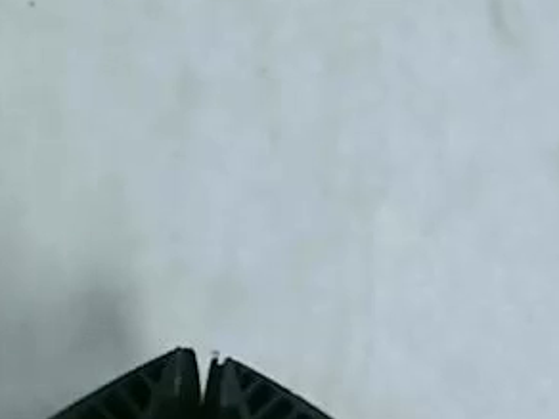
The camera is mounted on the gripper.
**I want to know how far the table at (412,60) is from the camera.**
165 mm

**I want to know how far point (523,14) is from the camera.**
176 mm

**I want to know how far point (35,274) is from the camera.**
136 mm

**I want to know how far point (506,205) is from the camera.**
172 mm

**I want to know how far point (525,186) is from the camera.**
174 mm

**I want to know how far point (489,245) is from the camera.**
170 mm

